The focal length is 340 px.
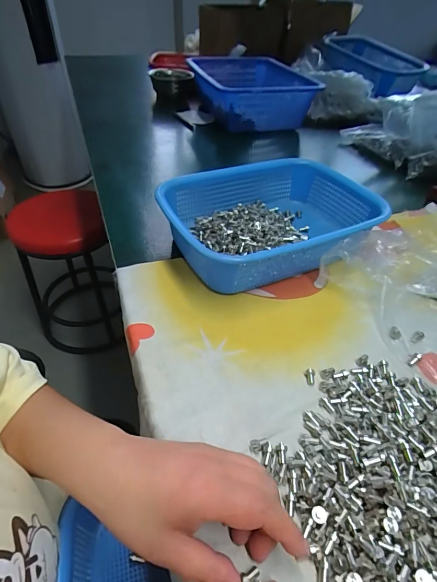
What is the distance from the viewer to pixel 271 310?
0.395m

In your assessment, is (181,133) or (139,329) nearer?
(139,329)

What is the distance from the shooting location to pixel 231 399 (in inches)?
12.31

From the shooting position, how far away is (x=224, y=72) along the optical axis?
38.46 inches

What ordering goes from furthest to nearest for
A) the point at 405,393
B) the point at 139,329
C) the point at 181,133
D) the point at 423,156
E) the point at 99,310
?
the point at 99,310 → the point at 181,133 → the point at 423,156 → the point at 139,329 → the point at 405,393

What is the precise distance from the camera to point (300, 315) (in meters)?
0.391

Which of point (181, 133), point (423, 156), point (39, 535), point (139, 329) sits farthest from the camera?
point (181, 133)

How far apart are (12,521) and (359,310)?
14.60 inches

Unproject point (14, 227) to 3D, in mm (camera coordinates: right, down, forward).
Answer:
(-601, -189, 998)

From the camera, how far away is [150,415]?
30.2cm

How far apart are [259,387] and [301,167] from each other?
0.378 meters

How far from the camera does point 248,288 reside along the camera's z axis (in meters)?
0.417

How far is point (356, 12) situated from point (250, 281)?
1176mm

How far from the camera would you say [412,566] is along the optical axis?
22.0 cm

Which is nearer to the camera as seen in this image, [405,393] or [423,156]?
[405,393]

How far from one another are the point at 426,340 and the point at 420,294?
2.98 inches

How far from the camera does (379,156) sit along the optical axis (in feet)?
2.414

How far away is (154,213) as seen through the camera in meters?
0.558

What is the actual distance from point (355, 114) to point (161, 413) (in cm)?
88.4

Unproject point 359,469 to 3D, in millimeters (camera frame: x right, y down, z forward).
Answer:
(111, 140, 265)

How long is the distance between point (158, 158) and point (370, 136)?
487 millimetres

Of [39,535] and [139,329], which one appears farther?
[139,329]

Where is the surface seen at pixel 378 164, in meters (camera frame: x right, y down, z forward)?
(0.354, -0.280, 0.749)
